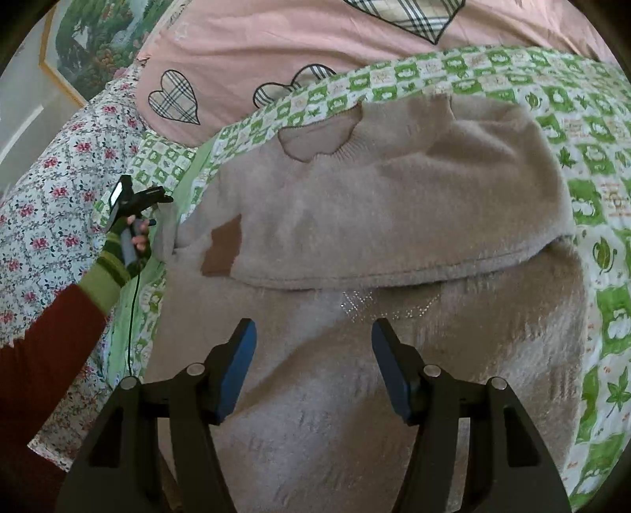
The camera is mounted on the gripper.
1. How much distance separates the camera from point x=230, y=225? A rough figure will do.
Looks like 31 cm.
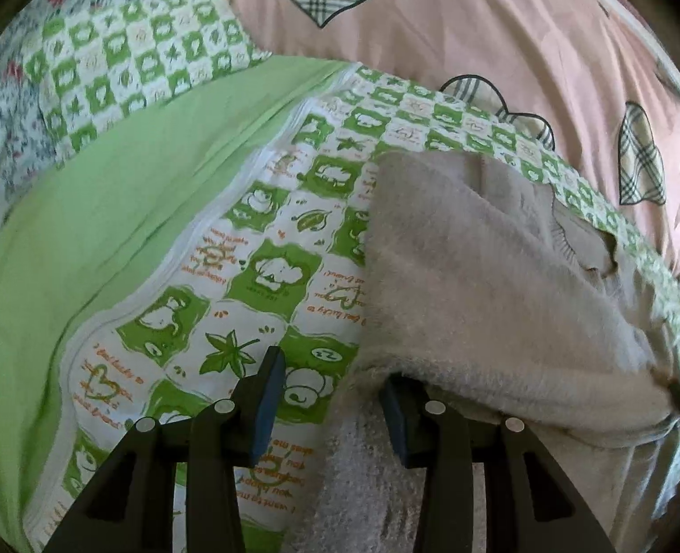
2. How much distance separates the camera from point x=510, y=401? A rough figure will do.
Looks like 10 cm.
